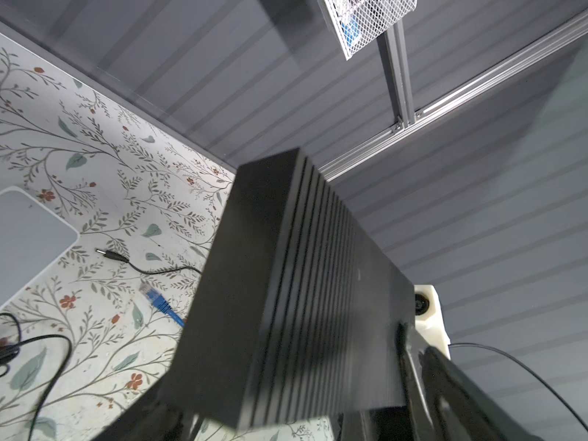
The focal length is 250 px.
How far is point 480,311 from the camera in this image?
1.691 feet

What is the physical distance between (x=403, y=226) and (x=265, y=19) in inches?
20.67

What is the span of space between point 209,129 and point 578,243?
2.651 feet

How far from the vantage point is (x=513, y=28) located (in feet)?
1.705

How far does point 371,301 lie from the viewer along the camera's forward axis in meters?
0.103

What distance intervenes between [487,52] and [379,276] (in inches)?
28.96

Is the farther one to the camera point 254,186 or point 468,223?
point 468,223

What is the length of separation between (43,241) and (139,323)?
0.127 m

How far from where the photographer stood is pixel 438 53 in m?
0.531

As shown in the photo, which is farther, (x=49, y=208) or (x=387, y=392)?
(x=49, y=208)

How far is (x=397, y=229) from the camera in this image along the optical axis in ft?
2.136

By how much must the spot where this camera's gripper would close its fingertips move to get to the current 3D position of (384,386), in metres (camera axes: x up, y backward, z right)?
(-0.016, -0.010, 0.033)

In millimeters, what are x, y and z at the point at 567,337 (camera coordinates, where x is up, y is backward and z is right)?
(-211, -437, 527)

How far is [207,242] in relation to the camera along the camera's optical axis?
1.546 ft

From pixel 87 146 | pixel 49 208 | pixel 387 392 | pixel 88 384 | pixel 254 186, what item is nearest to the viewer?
pixel 254 186

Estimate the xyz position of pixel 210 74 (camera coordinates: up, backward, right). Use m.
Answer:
(0.251, -0.467, -0.152)

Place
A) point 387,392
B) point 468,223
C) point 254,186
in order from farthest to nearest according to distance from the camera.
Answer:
point 468,223
point 387,392
point 254,186

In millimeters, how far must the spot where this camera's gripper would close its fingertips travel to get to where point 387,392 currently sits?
41

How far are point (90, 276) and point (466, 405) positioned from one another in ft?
1.182

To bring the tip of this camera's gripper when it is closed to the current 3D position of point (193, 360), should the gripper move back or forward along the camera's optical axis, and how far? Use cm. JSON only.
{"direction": "back", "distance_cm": 3.7}

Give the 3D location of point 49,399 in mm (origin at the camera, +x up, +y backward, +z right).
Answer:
(-147, -233, -213)

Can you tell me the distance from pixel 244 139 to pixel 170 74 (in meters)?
0.201

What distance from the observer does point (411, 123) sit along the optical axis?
673 millimetres

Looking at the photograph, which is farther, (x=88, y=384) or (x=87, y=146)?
(x=87, y=146)

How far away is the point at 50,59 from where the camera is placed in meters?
0.369

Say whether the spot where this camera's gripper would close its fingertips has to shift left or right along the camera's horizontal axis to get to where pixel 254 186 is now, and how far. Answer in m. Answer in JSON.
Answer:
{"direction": "left", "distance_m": 0.018}

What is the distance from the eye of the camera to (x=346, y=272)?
0.286 feet
